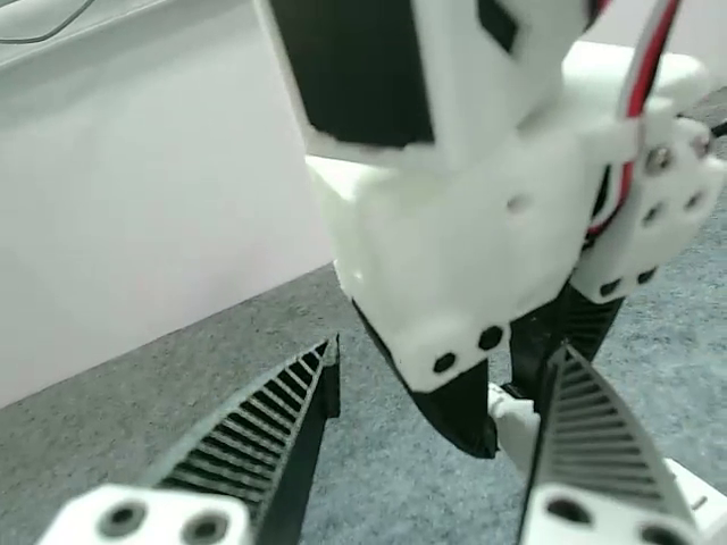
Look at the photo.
As the crow flies, the surface at (x=69, y=342) to the surface at (x=289, y=122) is 27.3 centimetres.
As the crow flies, the surface at (x=94, y=363) to the surface at (x=601, y=495) is 48.3 centimetres.
As the crow flies, the surface at (x=590, y=425) to the surface at (x=68, y=487) is 35.2 centimetres.
